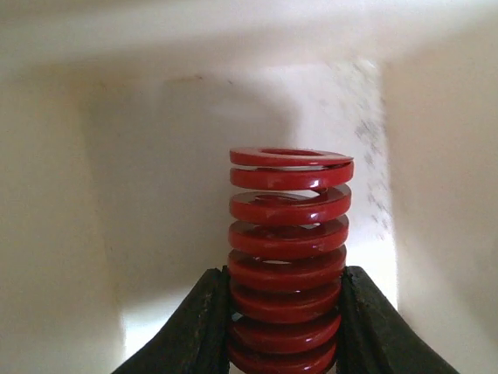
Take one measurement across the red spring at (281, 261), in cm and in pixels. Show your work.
Actual span ≈ 2.8 cm
Opposite edges: (228, 260), (344, 263)
Span in pixels = sqrt((344 - 228)^2 + (263 - 260)^2) = 116 px
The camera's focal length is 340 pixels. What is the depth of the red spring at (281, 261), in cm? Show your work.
Distance from the camera = focal length * actual span / span in pixels = 340 * 2.8 / 116 = 8.2 cm
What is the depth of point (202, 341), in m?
0.06
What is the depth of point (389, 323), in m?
0.06
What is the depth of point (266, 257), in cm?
8.0
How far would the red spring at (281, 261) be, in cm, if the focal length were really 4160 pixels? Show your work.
Distance from the camera = focal length * actual span / span in pixels = 4160 * 2.8 / 116 = 100.4 cm
